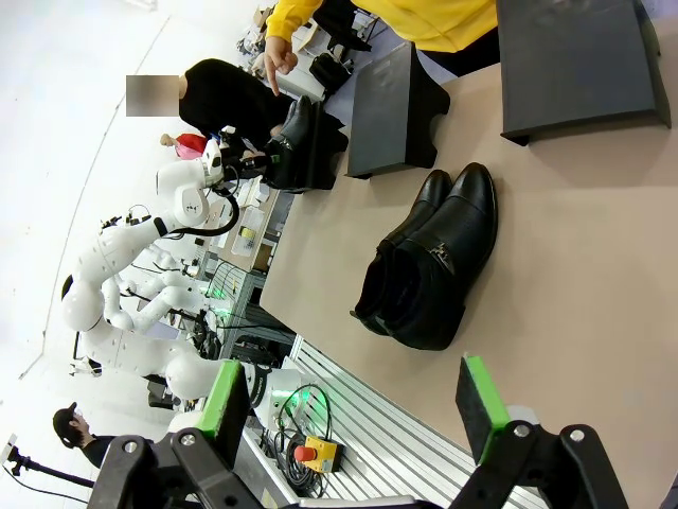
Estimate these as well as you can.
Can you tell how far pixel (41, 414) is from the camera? 315 cm.
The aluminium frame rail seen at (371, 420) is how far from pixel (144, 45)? 474 cm.
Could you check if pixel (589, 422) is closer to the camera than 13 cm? No.
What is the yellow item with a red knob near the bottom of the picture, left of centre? It is an emergency stop button.
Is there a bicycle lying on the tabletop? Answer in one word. No
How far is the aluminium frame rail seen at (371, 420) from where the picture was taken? 79 cm.
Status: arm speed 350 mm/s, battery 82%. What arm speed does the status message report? The reported arm speed is 350 mm/s.
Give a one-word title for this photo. Workshop
